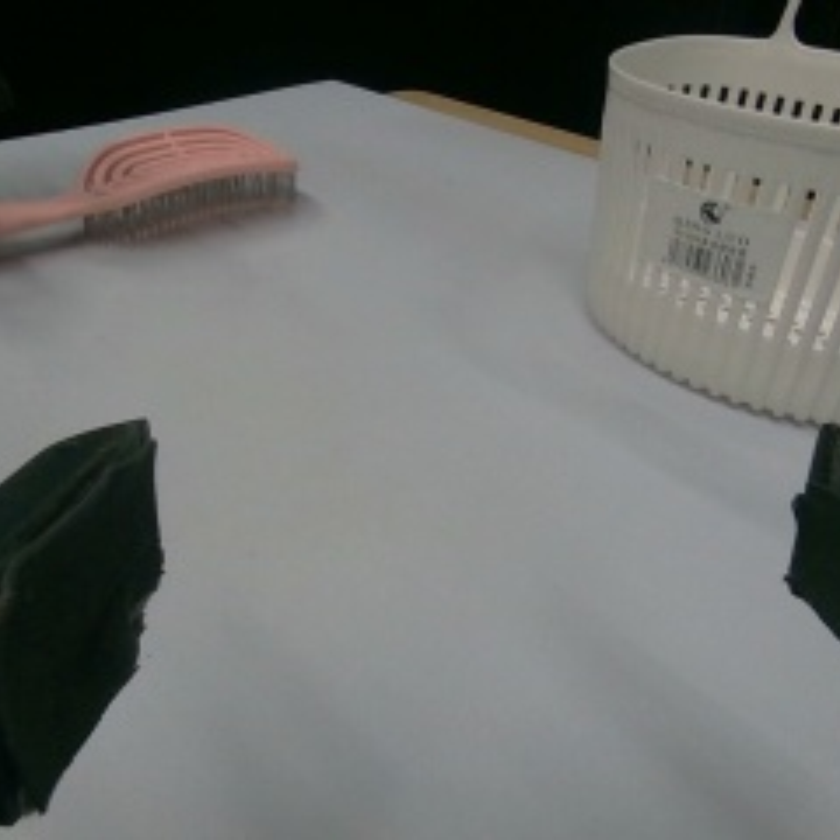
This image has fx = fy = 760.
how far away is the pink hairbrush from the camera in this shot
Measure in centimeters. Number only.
38.6
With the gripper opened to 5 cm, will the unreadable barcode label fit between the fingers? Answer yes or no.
yes
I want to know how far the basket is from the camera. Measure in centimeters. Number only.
21.9
